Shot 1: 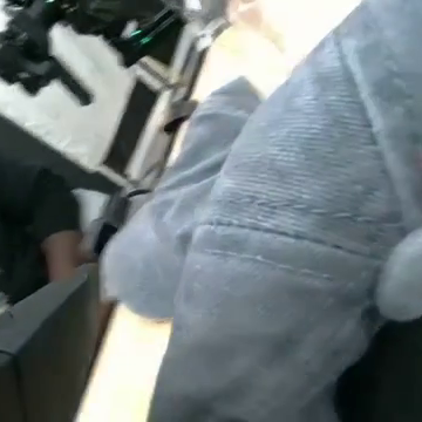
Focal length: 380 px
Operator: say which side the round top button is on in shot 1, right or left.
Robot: right
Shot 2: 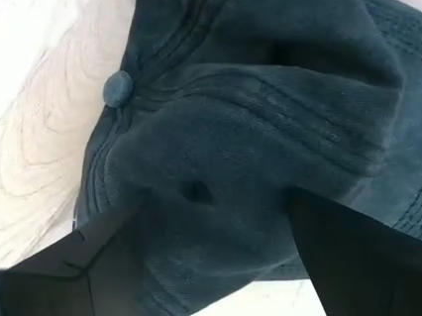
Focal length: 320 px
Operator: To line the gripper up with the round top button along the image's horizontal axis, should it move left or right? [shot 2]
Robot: left
